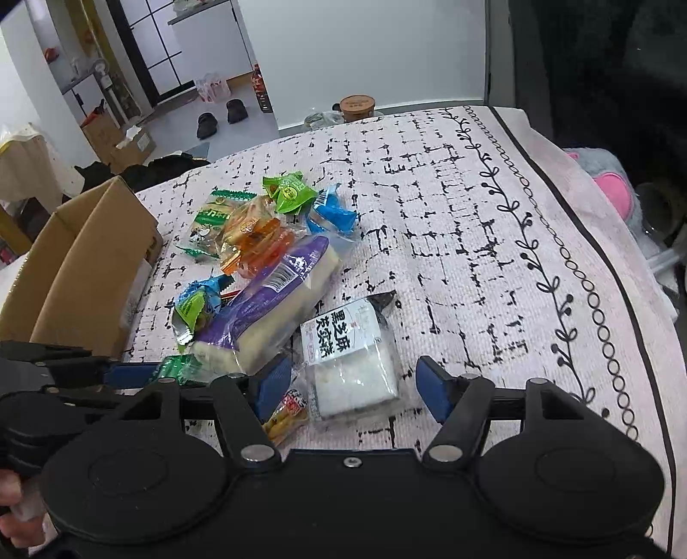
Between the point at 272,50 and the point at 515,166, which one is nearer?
the point at 515,166

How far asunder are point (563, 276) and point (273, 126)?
5.114 feet

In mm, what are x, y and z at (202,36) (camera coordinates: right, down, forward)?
(-1112, -1816, 1633)

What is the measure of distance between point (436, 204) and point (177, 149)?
184.5 centimetres

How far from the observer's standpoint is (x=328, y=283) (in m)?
0.222

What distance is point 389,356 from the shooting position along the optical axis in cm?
17.1

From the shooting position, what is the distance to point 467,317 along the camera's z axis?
0.198 meters

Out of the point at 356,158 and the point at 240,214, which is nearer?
the point at 240,214

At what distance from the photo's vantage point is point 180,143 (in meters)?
1.604

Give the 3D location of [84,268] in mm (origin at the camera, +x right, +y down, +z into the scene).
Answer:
(-229, -13, 202)

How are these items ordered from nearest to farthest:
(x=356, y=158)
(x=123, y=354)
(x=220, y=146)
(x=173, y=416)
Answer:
(x=173, y=416)
(x=123, y=354)
(x=356, y=158)
(x=220, y=146)

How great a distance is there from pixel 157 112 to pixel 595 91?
3.245 m

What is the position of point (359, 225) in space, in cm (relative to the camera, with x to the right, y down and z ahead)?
(0.5, -4.6, 24.9)

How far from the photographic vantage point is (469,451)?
56mm

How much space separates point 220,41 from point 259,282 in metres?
2.504

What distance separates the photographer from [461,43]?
0.974m

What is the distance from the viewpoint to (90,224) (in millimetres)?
211

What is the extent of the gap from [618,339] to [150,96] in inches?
140.92

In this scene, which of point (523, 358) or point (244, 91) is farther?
point (244, 91)

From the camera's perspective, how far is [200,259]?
0.943 feet

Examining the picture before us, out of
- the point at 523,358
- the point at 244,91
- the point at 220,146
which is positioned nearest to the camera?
the point at 523,358

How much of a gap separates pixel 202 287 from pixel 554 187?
29.0 centimetres

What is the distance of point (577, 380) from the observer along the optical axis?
0.500ft
